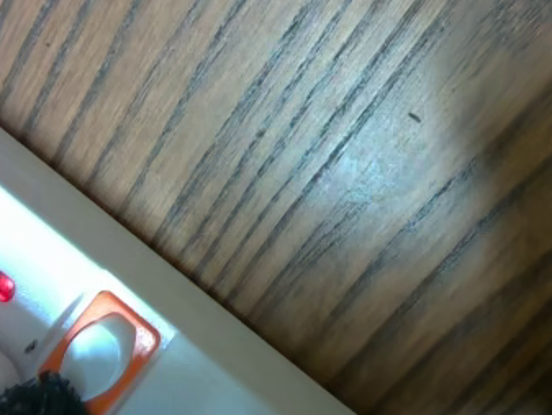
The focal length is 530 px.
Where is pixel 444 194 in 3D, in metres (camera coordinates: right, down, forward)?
(0.034, -0.003, 0.102)

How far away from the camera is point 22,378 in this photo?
4.11 inches

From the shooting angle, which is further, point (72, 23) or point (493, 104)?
point (72, 23)

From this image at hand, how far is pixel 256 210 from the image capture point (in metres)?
0.12

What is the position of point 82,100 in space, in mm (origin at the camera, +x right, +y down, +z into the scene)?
(-43, -24, 127)

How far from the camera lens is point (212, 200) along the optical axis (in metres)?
0.12

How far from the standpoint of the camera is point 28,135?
13.3 centimetres

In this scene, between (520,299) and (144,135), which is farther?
(144,135)

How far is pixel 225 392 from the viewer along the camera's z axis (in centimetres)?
10.2

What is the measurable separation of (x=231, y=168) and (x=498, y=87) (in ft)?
0.19

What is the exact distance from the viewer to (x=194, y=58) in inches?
4.56

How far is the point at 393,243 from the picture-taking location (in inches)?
4.22

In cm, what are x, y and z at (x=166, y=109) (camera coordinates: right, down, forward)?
(-2.3, -2.1, 12.0)

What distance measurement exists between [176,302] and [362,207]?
0.141 ft

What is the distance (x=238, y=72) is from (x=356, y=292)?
52mm

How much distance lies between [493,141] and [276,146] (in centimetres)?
4.4

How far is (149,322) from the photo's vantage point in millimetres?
106

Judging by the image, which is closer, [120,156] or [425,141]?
[425,141]

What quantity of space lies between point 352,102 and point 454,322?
4.9 cm

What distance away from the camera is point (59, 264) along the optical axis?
0.360ft

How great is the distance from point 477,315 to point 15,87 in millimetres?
117
